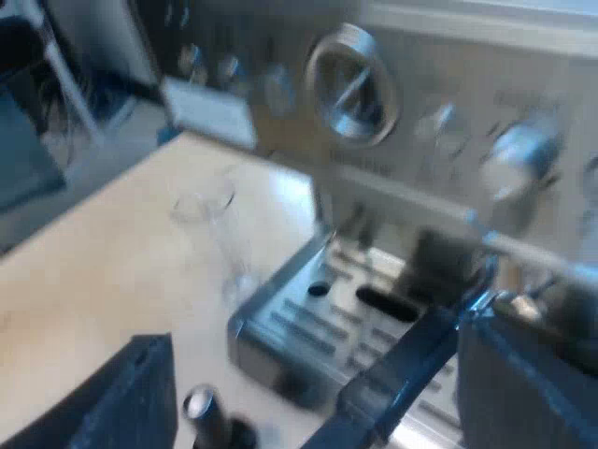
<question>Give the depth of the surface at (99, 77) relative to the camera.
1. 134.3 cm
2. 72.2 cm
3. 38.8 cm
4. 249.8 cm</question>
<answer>4.</answer>
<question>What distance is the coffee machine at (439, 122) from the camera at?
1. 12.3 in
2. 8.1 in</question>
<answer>2.</answer>
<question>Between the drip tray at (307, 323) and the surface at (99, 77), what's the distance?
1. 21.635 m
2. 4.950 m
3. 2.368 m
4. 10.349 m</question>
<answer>3.</answer>
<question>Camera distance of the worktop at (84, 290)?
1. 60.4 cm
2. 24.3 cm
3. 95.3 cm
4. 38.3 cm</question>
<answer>1.</answer>
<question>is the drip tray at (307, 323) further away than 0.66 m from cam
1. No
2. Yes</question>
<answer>1.</answer>
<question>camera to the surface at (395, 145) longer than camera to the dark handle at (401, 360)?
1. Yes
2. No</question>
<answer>2.</answer>
